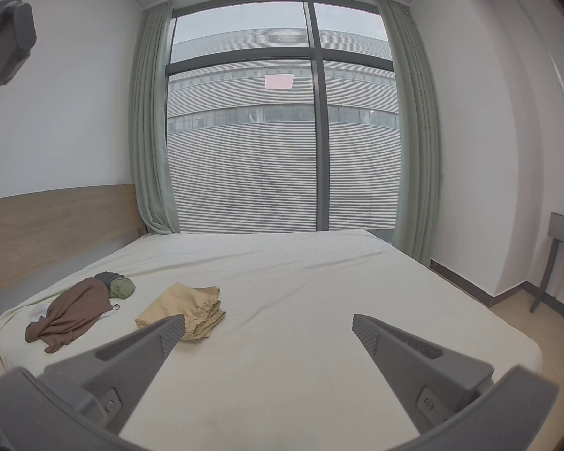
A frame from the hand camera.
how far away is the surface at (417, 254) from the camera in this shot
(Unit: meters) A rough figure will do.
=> roughly 1.46 m
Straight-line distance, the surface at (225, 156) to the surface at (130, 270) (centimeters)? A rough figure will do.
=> roughly 115 cm
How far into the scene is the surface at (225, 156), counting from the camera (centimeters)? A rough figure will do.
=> roughly 146 cm
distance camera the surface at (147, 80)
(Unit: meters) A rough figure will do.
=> roughly 1.05 m
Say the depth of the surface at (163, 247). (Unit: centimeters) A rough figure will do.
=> roughly 109 cm
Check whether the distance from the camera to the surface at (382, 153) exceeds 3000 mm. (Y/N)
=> N
